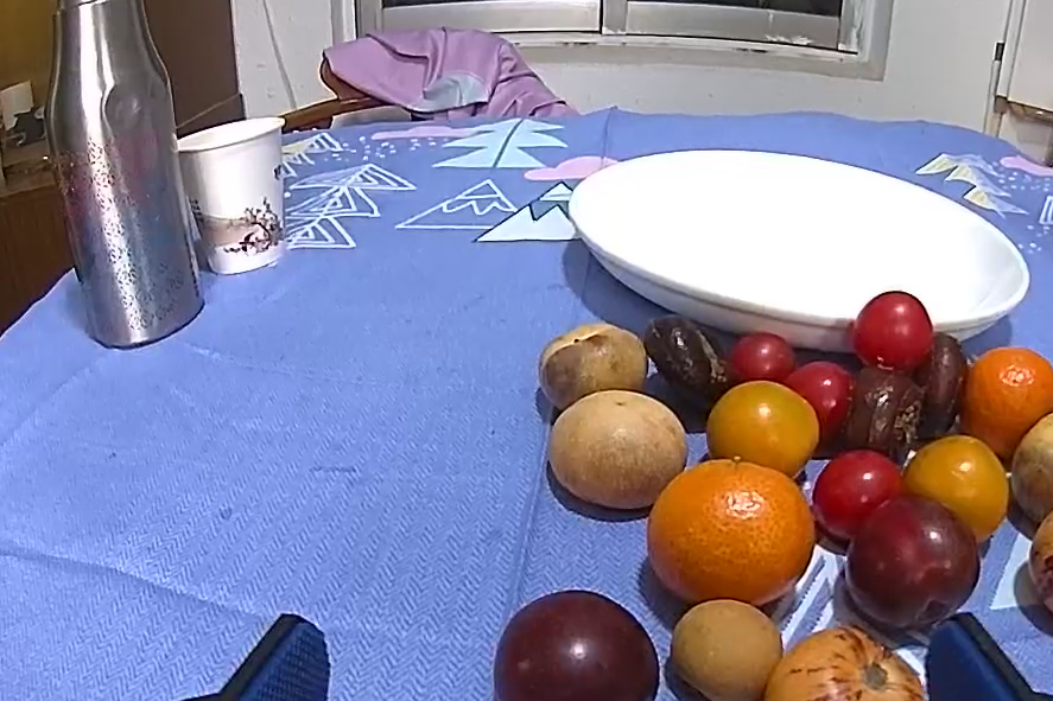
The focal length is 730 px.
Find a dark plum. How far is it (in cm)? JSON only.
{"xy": [573, 666], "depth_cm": 15.9}
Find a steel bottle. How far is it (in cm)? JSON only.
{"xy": [118, 150], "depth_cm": 27.5}
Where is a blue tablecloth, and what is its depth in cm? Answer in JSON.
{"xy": [283, 492], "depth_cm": 24.4}
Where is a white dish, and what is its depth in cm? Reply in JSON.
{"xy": [798, 246], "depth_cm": 42.5}
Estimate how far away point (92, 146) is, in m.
0.26
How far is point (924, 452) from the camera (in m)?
0.23
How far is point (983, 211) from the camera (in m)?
0.53
